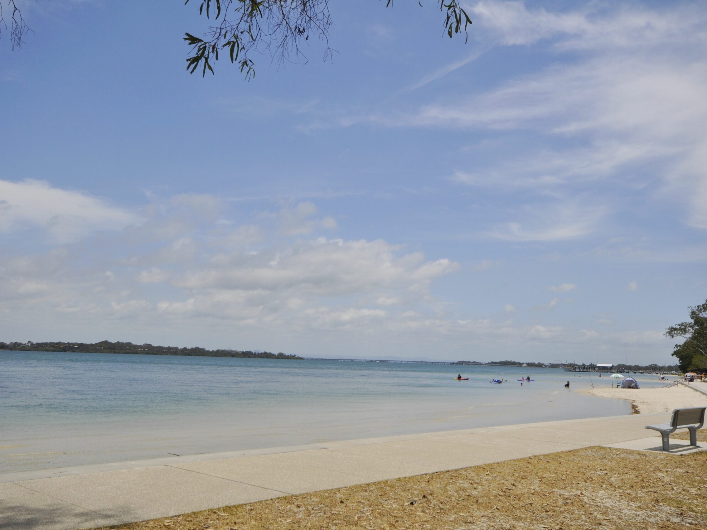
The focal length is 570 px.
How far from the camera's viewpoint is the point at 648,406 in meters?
34.5

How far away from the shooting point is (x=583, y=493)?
7223 millimetres

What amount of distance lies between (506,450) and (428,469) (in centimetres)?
296

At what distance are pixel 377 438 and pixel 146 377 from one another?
5828 centimetres

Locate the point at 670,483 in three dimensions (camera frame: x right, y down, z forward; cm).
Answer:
(438, 301, 799)

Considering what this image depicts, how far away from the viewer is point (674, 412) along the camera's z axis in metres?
10.9

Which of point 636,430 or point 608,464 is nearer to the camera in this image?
point 608,464

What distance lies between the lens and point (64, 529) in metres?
5.02

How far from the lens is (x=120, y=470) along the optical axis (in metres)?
7.57

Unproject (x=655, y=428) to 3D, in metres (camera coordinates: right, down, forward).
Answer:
(5.66, 3.08, 10.86)

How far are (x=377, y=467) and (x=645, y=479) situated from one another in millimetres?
3820

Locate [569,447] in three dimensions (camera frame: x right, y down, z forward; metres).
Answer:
(4.29, 3.62, 11.46)

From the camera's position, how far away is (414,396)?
4012 centimetres

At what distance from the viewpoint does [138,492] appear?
6481 millimetres

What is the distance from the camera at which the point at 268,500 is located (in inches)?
250

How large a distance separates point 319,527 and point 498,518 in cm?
189

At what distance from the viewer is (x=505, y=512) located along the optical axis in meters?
6.19

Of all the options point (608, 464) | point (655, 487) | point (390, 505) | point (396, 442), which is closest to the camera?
point (390, 505)

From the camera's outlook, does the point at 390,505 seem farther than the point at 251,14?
Yes

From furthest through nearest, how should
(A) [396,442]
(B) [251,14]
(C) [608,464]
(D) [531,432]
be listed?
(D) [531,432]
(A) [396,442]
(C) [608,464]
(B) [251,14]

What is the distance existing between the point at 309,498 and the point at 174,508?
1514 mm

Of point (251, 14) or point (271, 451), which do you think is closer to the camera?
point (251, 14)

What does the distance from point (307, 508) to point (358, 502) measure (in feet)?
2.16
